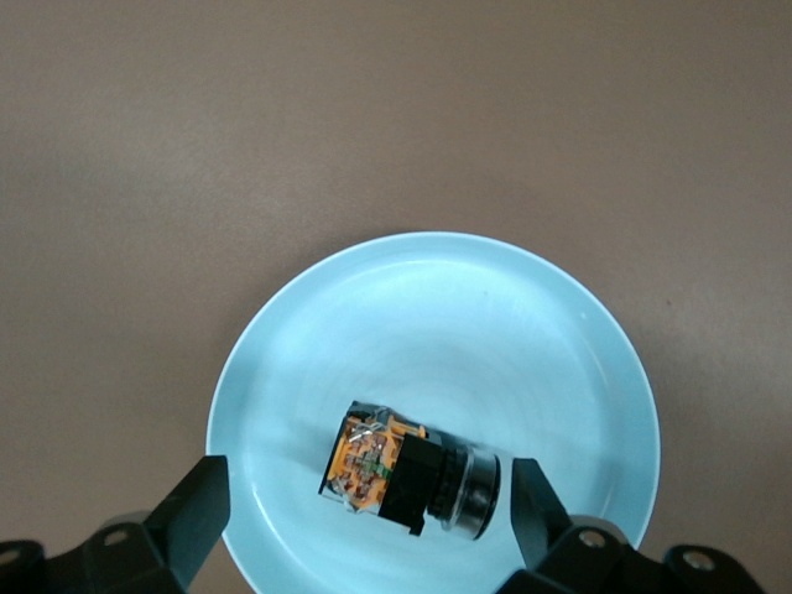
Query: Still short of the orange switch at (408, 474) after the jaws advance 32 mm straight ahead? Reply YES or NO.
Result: NO.
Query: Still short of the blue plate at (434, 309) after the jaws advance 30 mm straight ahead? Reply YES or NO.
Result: YES.
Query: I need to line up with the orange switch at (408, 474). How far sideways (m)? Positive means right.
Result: +0.014
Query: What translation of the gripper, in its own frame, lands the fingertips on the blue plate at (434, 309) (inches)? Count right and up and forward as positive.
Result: (+1.0, +2.2, +1.8)
